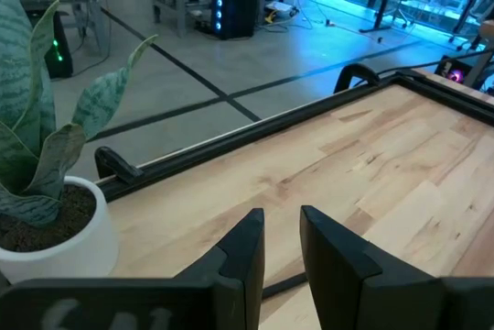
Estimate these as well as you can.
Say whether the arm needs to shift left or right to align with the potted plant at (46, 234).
Left.

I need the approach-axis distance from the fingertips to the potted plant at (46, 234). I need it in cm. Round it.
Close to 12cm.

